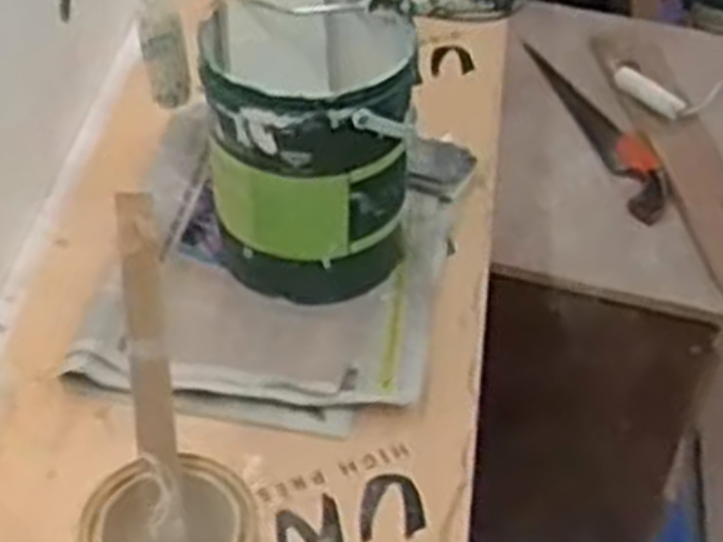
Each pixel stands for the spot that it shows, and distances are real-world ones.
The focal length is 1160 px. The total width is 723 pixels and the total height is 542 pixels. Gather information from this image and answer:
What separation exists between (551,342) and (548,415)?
14.4 cm

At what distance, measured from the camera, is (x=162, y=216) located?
105.2 cm

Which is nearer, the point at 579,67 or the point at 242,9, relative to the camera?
the point at 242,9

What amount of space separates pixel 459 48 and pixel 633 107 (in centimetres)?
47.5

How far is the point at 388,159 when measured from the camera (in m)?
0.944

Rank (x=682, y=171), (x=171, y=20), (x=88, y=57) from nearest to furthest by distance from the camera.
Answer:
(x=171, y=20) < (x=88, y=57) < (x=682, y=171)

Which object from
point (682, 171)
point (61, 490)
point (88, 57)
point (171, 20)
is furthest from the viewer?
point (682, 171)

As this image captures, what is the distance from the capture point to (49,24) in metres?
1.094

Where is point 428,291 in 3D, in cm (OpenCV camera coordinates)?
(5.9, 1.9, 102.5)

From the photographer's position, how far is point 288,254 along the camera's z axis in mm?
975

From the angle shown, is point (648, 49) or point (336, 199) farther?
point (648, 49)

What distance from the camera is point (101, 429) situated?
0.902 m

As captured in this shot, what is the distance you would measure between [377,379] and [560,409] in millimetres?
738

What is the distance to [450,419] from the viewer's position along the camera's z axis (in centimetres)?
92.4

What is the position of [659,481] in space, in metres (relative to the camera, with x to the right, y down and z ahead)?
(0.427, 0.302, 1.655)

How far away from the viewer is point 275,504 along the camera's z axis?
85.6 cm

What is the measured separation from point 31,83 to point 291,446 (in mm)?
420

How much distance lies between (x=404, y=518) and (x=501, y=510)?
940 mm

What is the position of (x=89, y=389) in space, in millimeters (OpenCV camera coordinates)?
(-219, 96, 929)

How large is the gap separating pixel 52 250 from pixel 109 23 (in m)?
0.336

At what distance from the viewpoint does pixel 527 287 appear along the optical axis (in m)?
1.482

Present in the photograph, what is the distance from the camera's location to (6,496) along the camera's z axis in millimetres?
857

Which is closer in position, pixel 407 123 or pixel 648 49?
pixel 407 123
